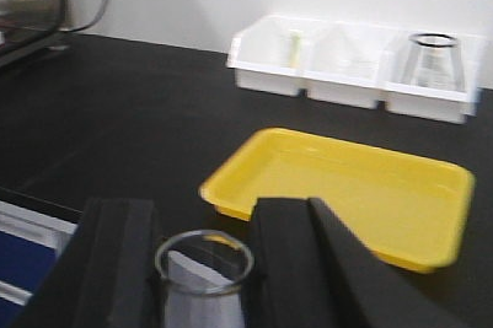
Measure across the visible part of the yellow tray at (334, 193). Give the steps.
Physical span ≈ 34.4 cm
Endpoints: (221, 166), (464, 224)
Apparent span = √((464 − 221)² + (224 − 166)²) = 250 px
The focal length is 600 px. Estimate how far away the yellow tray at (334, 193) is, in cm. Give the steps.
Distance = focal length × physical span ÷ apparent span = 600 × 34.4 ÷ 250 = 82.6 cm
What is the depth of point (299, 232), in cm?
11.3
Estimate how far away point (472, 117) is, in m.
1.148
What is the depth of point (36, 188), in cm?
94.5
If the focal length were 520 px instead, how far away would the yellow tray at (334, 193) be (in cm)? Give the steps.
Distance = focal length × physical span ÷ apparent span = 520 × 34.4 ÷ 250 = 71.6 cm
